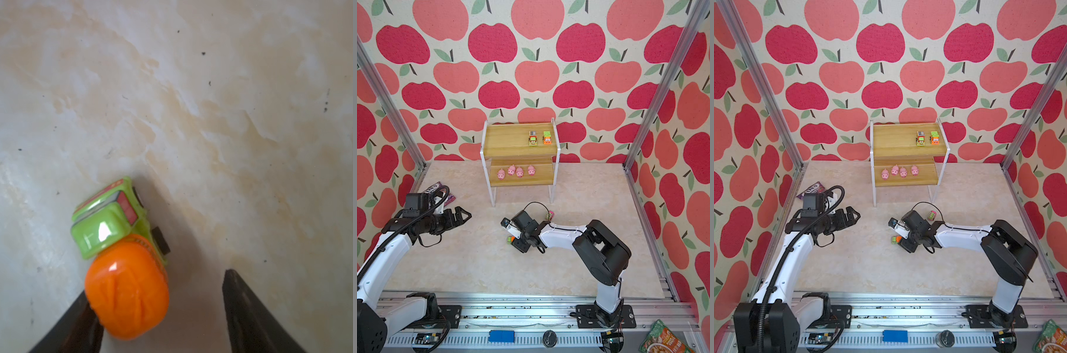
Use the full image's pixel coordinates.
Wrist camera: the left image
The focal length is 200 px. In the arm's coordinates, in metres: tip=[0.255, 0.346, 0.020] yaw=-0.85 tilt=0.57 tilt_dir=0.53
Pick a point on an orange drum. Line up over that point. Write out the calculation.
Orange drum: at (122, 259)
Going straight down, the gripper lands at: (164, 280)
Offset right in the image ≈ -0.017 m
Offset up in the image ≈ 0.019 m
Image right, in the arm's axes = (cos(yaw), sin(yaw)) = (cos(-0.85), sin(-0.85)) = (0.660, -0.751)
Image up, in the arm's axes = (-sin(yaw), cos(yaw)) = (0.751, 0.660)
Move = offset right × image right + offset up × image up = -0.017 × (0.660, -0.751) + 0.019 × (0.751, 0.660) = (0.003, 0.025) m
Target = tip + move = (0.255, 0.346) + (0.003, 0.025) = (0.258, 0.371) m
Length of the move = √(0.003² + 0.025²) = 0.025 m
Lined up to begin with (within 0.02 m)? 0.025 ≥ 0.02, so no
